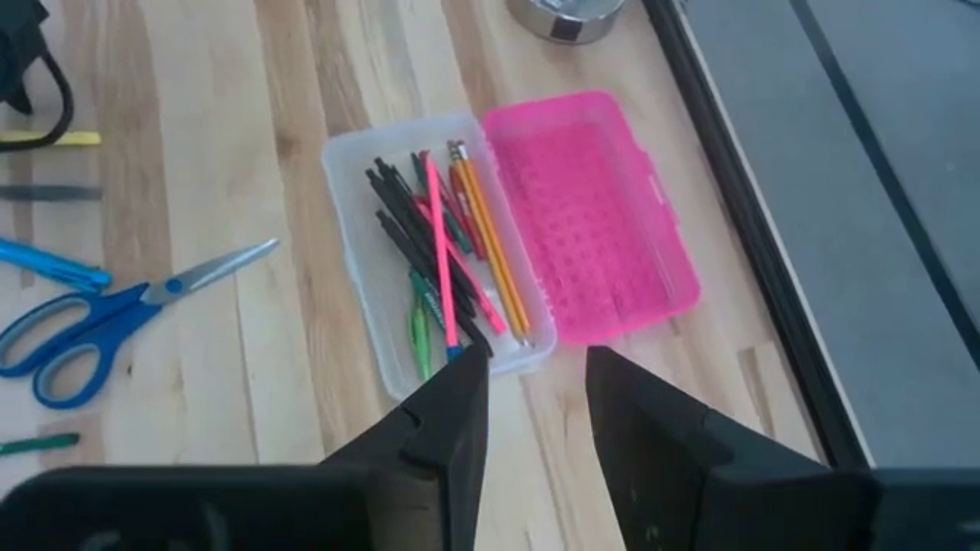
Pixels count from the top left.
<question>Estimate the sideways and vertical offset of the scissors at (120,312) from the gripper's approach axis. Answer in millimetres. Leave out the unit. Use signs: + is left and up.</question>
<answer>(277, -90)</answer>
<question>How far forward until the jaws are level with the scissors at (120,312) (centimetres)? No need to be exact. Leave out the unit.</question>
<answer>23</answer>
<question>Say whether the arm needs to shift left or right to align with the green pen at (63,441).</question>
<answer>left</answer>
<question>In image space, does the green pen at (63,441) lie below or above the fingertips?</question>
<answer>below</answer>
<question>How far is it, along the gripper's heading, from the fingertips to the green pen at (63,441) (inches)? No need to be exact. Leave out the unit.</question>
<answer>7</answer>
